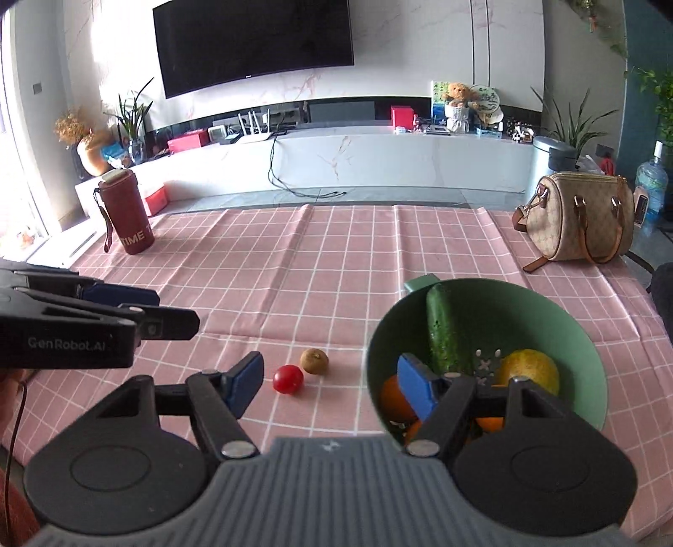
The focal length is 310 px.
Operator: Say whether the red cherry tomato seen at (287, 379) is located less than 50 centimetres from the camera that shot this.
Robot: yes
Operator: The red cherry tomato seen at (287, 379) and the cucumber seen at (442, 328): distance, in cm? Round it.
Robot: roughly 14 centimetres
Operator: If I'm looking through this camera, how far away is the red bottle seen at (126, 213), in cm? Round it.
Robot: roughly 48 centimetres
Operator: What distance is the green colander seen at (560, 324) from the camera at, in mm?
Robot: roughly 224 millimetres
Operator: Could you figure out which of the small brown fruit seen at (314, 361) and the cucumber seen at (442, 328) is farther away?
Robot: the small brown fruit
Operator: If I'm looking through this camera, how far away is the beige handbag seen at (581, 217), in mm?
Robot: roughly 346 millimetres
